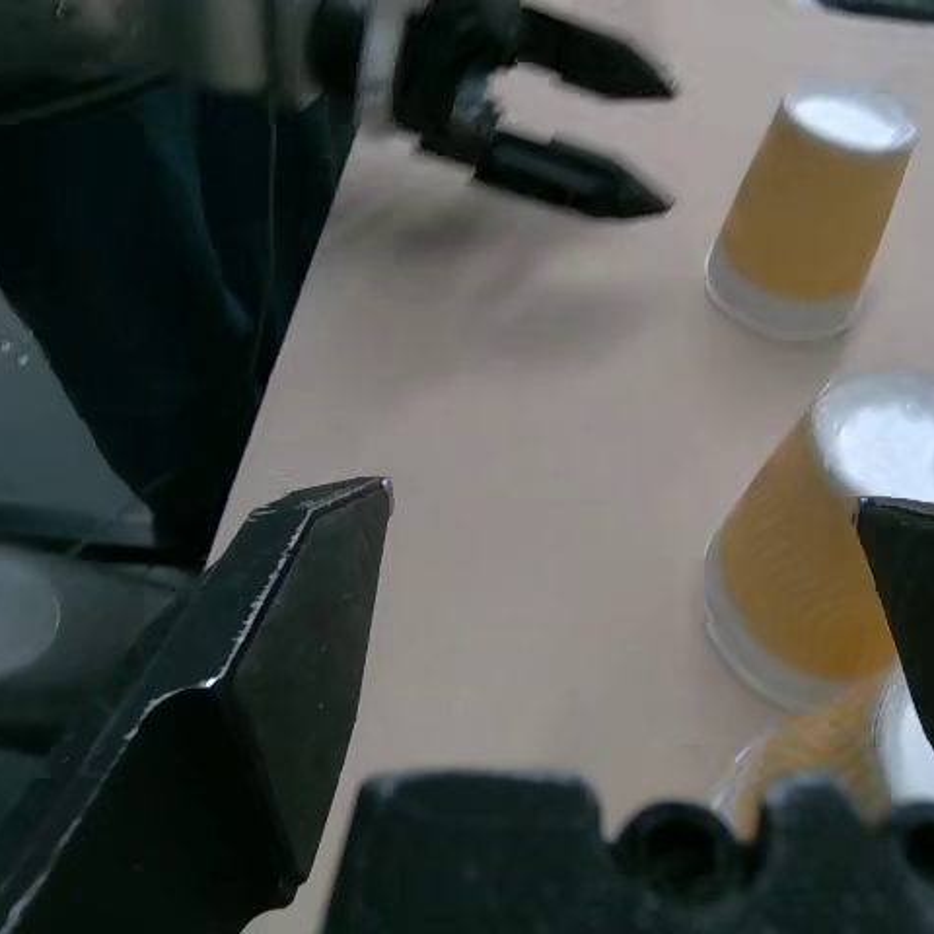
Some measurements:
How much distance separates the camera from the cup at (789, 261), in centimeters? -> Maybe 31.3 centimeters.
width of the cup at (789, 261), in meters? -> About 0.059 meters, judging by the image.
